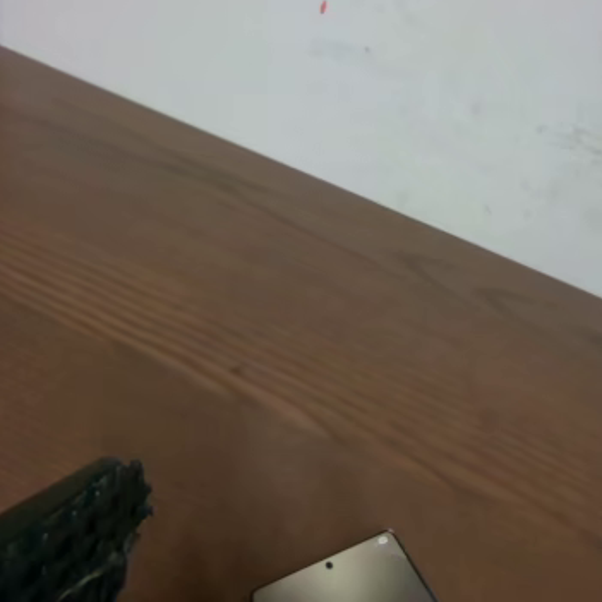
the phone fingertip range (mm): 180
